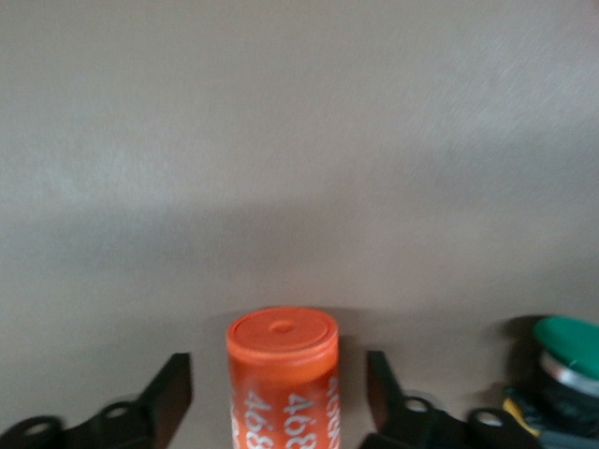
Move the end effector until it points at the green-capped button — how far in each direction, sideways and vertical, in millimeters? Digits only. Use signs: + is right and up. [+119, +18]
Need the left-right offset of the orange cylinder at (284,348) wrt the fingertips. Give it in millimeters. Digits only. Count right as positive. +4
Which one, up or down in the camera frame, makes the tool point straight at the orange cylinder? up
